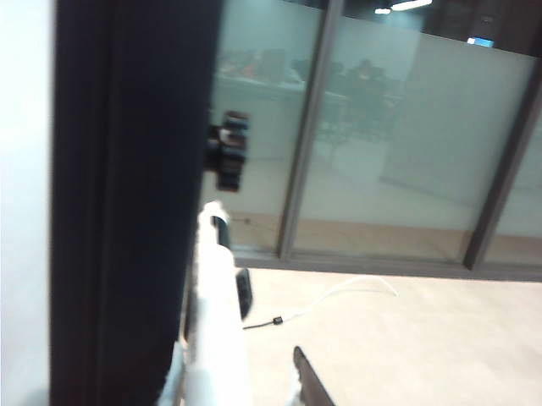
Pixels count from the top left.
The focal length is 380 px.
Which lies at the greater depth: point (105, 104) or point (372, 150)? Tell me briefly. Point (372, 150) is further.
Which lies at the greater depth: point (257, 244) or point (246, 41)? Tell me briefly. Point (257, 244) is further.
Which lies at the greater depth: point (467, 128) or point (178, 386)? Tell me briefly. Point (467, 128) is further.
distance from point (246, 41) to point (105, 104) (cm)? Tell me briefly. About 157 cm, straight-line.
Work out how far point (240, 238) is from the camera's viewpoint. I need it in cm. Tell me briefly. Estimated at 188 cm.
